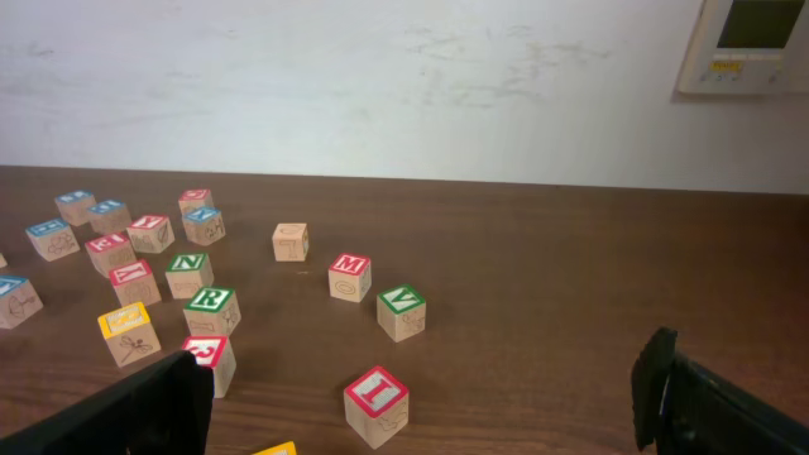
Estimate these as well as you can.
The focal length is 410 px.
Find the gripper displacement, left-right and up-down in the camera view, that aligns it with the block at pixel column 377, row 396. Left 1.5 cm / down 13.1 cm.
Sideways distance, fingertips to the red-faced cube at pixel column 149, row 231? Left 26.5 cm.
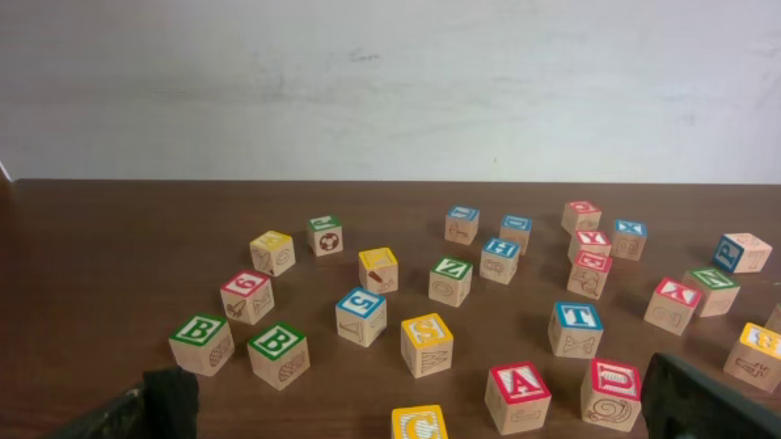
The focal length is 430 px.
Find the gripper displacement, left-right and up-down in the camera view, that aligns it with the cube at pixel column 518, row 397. Right 6.8 cm / down 13.0 cm.
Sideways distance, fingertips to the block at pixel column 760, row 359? Right 25.0 cm.
